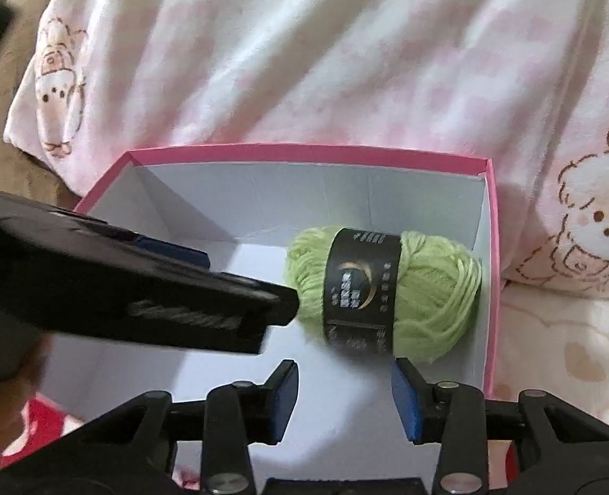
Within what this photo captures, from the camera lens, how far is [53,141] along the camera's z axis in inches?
13.27

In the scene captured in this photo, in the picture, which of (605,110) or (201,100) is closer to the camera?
(605,110)

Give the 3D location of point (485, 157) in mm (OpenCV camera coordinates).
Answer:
(103, -54, 208)

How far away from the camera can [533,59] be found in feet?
0.593

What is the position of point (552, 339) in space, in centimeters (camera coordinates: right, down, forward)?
(17.1, 6.1, 22.7)

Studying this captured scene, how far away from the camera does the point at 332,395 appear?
0.751 ft

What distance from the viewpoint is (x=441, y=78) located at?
21.8cm

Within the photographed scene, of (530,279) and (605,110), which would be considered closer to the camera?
(605,110)

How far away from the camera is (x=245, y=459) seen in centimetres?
6.3

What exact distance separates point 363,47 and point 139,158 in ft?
0.647

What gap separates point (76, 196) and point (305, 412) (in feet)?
1.078

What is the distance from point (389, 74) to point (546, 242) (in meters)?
0.152

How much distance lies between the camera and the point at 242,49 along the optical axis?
0.253 meters

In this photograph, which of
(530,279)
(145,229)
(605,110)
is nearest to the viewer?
(605,110)

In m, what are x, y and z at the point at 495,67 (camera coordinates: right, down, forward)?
(0.108, -0.109, 0.196)

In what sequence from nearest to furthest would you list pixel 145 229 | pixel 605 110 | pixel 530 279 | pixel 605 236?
1. pixel 605 110
2. pixel 605 236
3. pixel 530 279
4. pixel 145 229

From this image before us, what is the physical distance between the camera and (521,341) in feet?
0.765

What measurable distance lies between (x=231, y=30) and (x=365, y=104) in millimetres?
110

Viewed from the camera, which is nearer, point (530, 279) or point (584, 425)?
point (584, 425)

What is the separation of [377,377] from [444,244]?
92mm

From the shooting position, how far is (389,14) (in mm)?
209

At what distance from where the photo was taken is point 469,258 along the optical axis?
0.677 feet

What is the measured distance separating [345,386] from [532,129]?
0.646 feet
